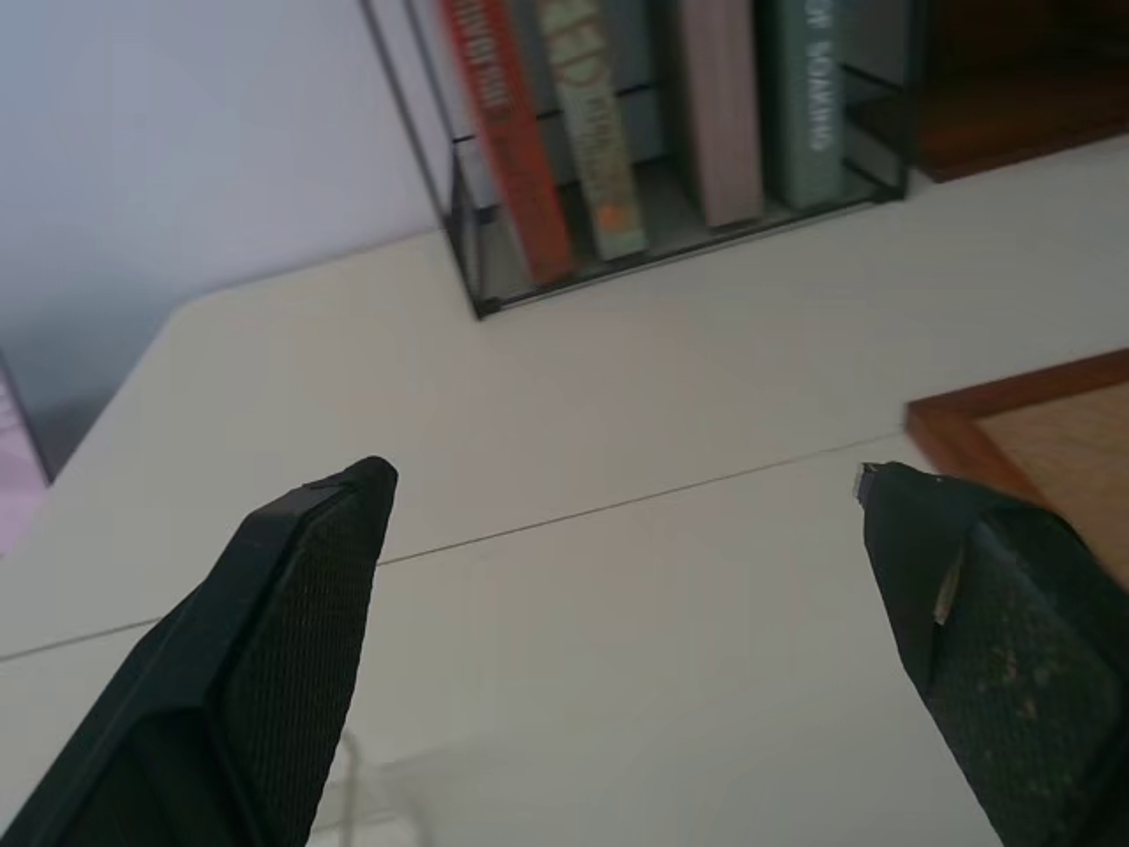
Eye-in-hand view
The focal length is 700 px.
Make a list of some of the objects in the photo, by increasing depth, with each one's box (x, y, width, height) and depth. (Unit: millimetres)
brown wooden board: [907, 349, 222, 240]; 262 mm
red book: [443, 0, 130, 284]; 395 mm
green book: [536, 0, 111, 259]; 400 mm
green book: [759, 0, 84, 208]; 411 mm
pink book: [0, 372, 48, 184]; 532 mm

